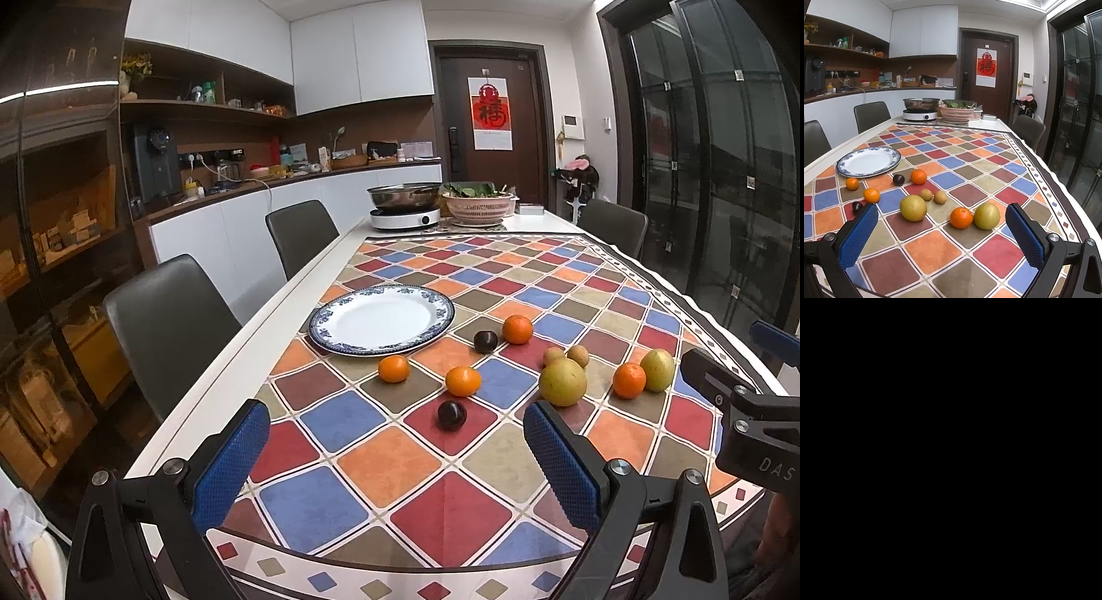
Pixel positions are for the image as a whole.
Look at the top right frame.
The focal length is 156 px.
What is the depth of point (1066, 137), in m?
1.373
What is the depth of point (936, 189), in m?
0.359
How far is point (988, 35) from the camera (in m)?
1.833
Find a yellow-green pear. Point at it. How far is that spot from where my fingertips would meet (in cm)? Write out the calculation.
Where the fingertips would meet: at (943, 200), depth ≈ 12.9 cm
Yellow-green pear: at (913, 208), depth ≈ 24.8 cm
Forward = object depth − fingertip depth = 24.8 − 12.9 = 11.9 cm
Right of the fingertips ≈ -4.9 cm
Down from the fingertips ≈ 4.8 cm
Total distance = √(forward² + right² + down²) = √(11.9² + (-4.9)² + 4.8²) = 13.7 cm
